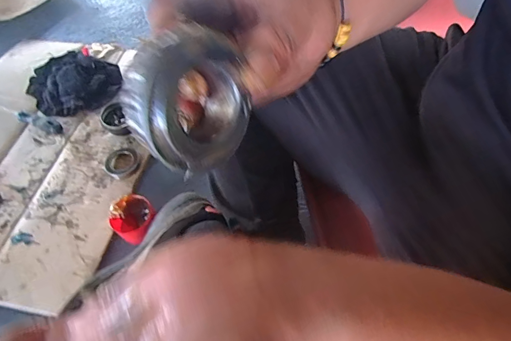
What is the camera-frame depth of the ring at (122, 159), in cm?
63.0
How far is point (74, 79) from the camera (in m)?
0.72
